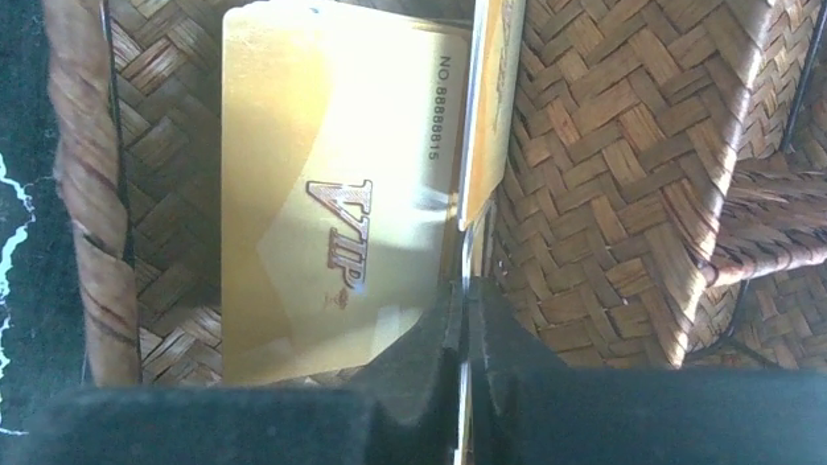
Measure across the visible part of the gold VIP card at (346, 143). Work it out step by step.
Physical span ≈ 8.8 cm
Edge pixels: (346, 5), (346, 366)
Span in pixels = 366 - 5 = 361 px
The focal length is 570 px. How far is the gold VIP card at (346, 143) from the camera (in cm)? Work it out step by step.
Depth = focal length * physical span / span in pixels = 570 * 8.8 / 361 = 13.9 cm
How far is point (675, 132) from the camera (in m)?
0.125
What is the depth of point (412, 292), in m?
0.151
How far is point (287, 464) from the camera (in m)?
0.029
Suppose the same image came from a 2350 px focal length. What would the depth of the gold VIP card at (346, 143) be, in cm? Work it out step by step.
Depth = focal length * physical span / span in pixels = 2350 * 8.8 / 361 = 57.3 cm
